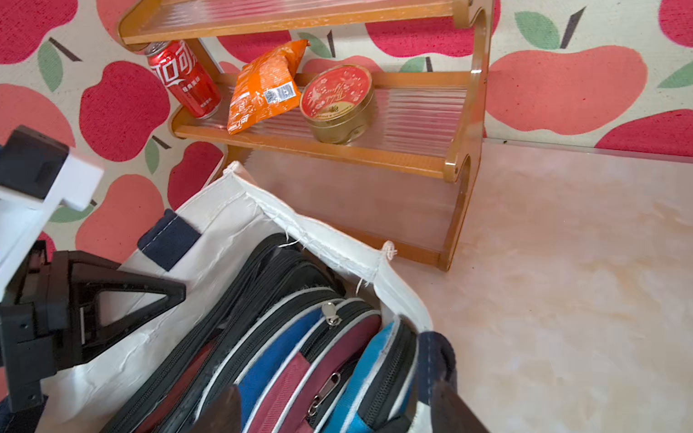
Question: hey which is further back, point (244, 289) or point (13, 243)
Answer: Point (244, 289)

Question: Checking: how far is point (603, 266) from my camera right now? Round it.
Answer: 38 centimetres

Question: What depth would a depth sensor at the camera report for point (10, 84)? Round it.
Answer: 45 centimetres

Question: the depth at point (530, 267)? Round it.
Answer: 41 centimetres

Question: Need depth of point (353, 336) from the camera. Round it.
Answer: 24 centimetres

